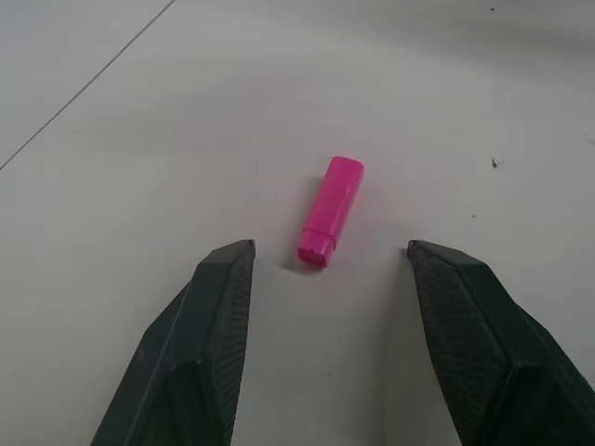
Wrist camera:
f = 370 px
Point (122, 60) is more remote from the camera than point (420, 309) by 0.066 m.
The pink cap located at (330, 209) is more remote from the camera than point (447, 282) by 0.022 m.
Point (39, 139) is more remote from the camera than point (235, 393) by 0.060 m.
Point (251, 259) is more remote from the camera than point (502, 398) by 0.041 m.
The estimated distance from the pink cap located at (330, 209) to point (502, 398) is 0.057 m.
A string stretched from point (235, 393) to point (122, 60) would measure 0.150 m.
The actual distance between point (251, 259) and point (420, 309) is close to 0.046 m.
distance from point (39, 139) to point (447, 282) is roughly 0.150 m
